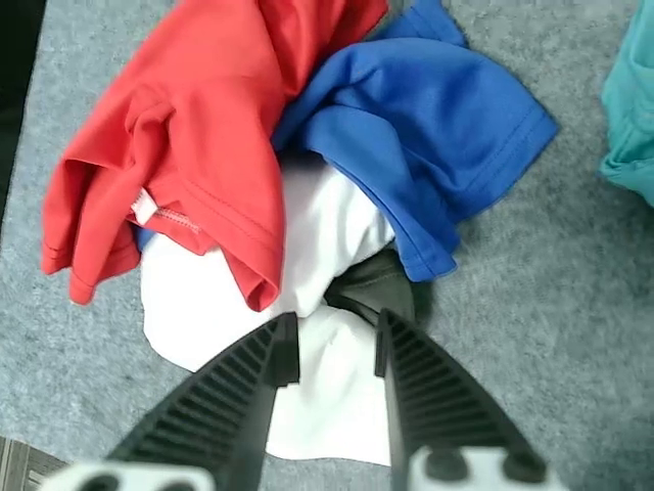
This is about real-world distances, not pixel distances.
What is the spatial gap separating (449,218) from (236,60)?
13.3 cm

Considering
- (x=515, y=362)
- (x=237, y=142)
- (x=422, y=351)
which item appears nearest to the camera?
(x=422, y=351)

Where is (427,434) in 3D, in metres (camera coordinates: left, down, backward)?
(-0.017, 0.032, -0.078)

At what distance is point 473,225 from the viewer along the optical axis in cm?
25.8

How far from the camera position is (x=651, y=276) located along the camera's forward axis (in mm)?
226

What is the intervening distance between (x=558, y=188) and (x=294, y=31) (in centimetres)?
15.7

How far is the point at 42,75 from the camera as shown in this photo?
0.39 m

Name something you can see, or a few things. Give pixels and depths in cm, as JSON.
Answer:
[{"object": "dark crumpled garment", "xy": [380, 292], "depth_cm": 24.6}, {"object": "red jersey shirt", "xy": [194, 123], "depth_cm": 20.1}, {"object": "royal-blue jersey shirt", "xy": [429, 133], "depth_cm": 25.0}, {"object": "white cloth shirt", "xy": [204, 307], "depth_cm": 24.5}]

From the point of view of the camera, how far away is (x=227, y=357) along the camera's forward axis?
10.9cm

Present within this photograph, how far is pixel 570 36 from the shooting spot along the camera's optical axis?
247mm

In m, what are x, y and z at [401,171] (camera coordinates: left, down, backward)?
(-0.036, -0.036, -0.221)

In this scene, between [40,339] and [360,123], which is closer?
[360,123]

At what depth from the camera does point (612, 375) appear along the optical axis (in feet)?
0.75

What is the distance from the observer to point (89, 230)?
26.0 cm

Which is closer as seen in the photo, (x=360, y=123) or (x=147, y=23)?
(x=360, y=123)

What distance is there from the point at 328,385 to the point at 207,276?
8.5 centimetres

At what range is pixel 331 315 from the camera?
0.813ft

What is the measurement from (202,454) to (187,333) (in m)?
0.18
